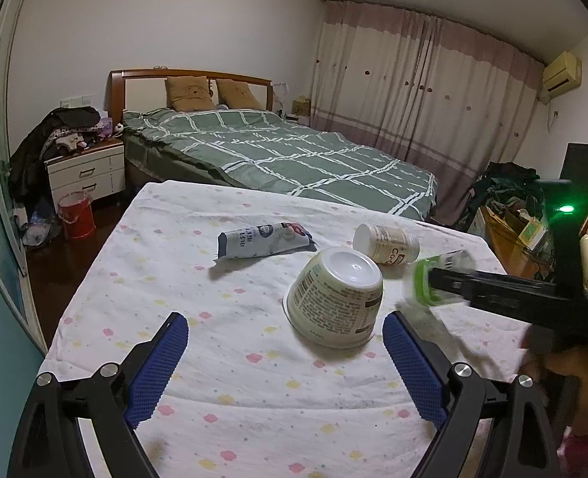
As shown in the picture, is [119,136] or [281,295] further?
[119,136]

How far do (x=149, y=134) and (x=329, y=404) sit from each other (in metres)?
1.672

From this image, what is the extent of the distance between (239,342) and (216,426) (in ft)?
0.229

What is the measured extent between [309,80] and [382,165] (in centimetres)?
214.8

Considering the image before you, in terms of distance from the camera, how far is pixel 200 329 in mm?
182

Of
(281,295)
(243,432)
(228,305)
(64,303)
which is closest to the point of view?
(243,432)

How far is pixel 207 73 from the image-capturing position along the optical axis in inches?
77.92

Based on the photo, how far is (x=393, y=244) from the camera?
29.6cm

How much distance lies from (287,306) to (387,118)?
3.101m

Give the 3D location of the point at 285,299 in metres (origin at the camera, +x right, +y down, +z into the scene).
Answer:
(-0.007, 0.055, 0.231)

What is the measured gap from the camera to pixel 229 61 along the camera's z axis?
2119 mm

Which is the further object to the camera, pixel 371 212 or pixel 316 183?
pixel 316 183

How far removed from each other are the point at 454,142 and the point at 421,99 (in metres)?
0.615

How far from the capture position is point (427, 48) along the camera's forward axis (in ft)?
6.816

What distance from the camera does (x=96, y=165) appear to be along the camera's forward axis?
127.0cm

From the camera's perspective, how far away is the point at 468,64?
1.894 metres

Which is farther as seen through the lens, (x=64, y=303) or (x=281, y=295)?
(x=64, y=303)

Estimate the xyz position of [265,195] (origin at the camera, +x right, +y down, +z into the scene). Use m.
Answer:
(-0.040, -0.062, 0.364)

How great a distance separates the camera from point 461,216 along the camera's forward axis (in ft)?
8.116

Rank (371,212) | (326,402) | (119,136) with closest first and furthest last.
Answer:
1. (326,402)
2. (371,212)
3. (119,136)

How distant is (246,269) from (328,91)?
3357 millimetres

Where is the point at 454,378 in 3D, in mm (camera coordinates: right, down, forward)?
(52, 44, 61)

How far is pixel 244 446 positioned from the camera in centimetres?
11.5
